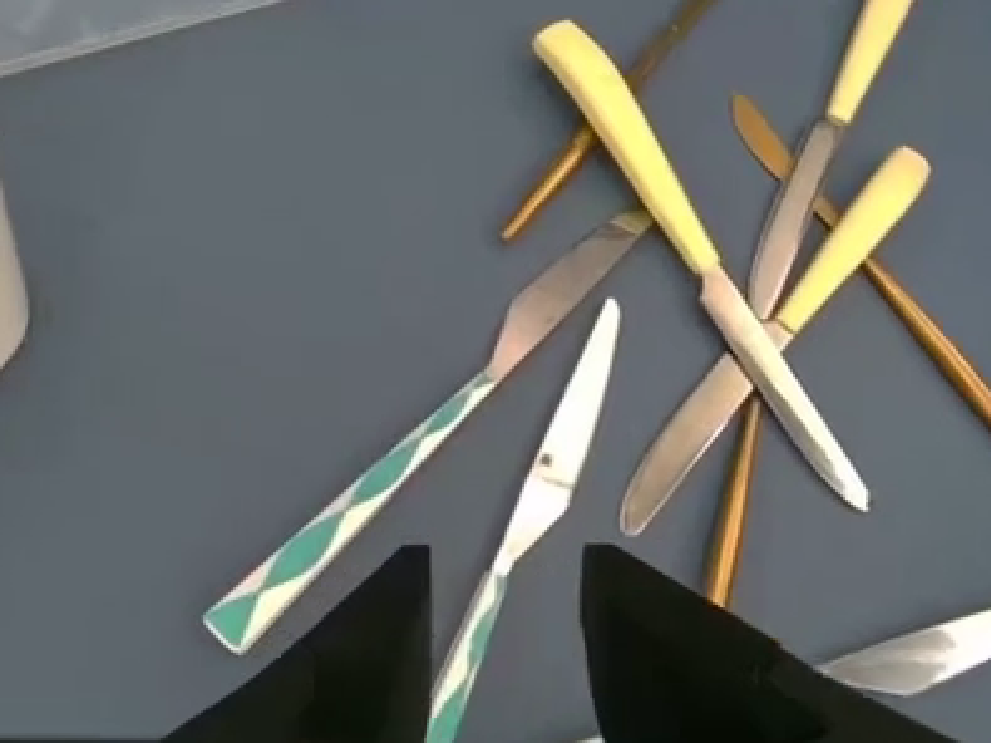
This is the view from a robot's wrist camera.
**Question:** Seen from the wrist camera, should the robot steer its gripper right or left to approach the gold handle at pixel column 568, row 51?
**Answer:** right

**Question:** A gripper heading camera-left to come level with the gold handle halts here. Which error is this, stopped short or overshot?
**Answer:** overshot

